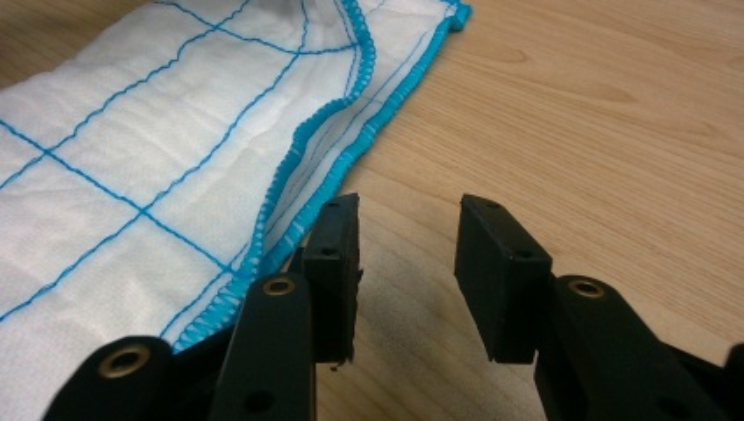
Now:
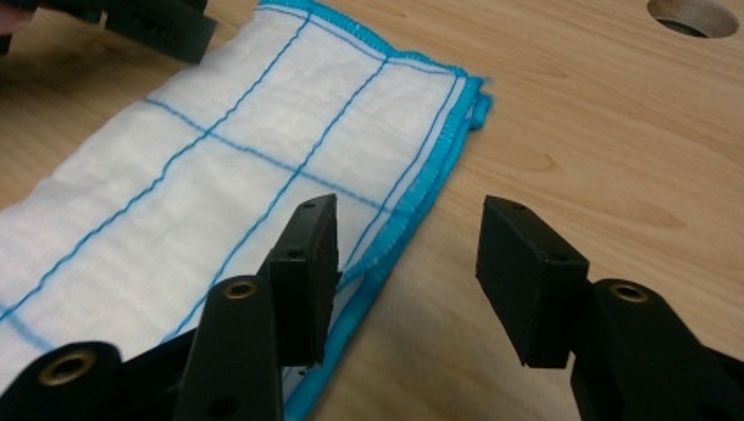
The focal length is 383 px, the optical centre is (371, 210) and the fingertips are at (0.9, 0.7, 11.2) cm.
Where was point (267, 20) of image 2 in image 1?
out of view
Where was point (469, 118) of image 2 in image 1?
[451, 18]
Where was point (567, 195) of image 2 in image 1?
[537, 79]
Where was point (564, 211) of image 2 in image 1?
[533, 90]
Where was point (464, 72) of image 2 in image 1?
out of view
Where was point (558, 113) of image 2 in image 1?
[531, 20]
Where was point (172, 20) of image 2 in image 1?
out of view
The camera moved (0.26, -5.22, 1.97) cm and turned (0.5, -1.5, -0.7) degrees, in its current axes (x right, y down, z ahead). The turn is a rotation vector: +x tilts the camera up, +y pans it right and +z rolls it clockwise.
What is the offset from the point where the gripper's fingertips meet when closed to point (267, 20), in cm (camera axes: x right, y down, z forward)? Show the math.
Same point in image 1: out of view, so can't triangulate
Estimated depth ≈ 19.8 cm
Right of the camera = (x - centre x) * depth / focal length = (267 - 371) * 19.8 / 383 = -5.4 cm
Down from the camera = (y - centre y) * depth / focal length = (20 - 210) * 19.8 / 383 = -9.8 cm
From the fingertips = (right, down, depth) - fingertips = (-5.4, -9.8, 19.8) - (0.9, 0.7, 11.2) = (-6.3, -10.5, 8.6) cm
Between the fingers? no
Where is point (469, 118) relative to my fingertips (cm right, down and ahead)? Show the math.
Same point in image 1: (451, 18)
Lens distortion: small
Without the rotation = (451, 18) rotated by (-0.5, 1.5, 0.7) degrees = (463, 22)
Parallax in y = 22 - 118 = -96 px
Pixels from centre = 22 - 210 = -188 px
Depth = (focal length * move down - pixels from centre * move ahead) / parallax = (383 * (-5.22) - (-188) * 1.97) / (-96) = (-1999.26 - (-370.36)) / (-96) = -1628.9 / (-96) = 17.0 cm
Right of the camera = (x - centre x) * depth / focal length = (469 - 371) * 17.0 / 383 = 4.3 cm
Down from the camera = (y - centre y) * depth / focal length = (118 - 210) * 17.0 / 383 = -4.1 cm
From the fingertips = (right, down, depth) - fingertips = (4.3, -4.1, 17.0) - (0.9, 0.7, 11.2) = (3.4, -4.8, 5.8) cm
Between the fingers? no
